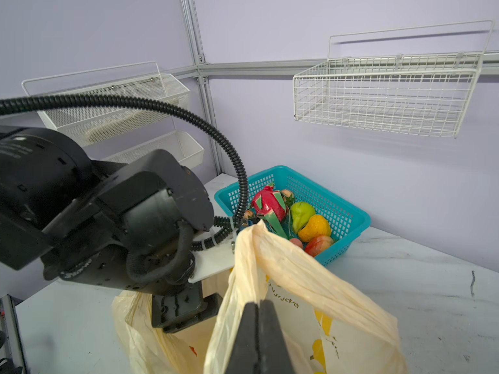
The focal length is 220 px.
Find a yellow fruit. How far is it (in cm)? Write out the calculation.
Location: (317, 227)
Opposite edges: (299, 232), (328, 223)
Size in the image = √((328 - 299)² + (232 - 223)²) = 30 px
Actual size ≈ 8.0 cm
Depth = focal length × actual size / size in the image = 220 × 8.0 / 30 = 58.7 cm
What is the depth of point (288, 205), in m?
0.67
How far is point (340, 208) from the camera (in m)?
0.55
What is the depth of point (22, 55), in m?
0.47
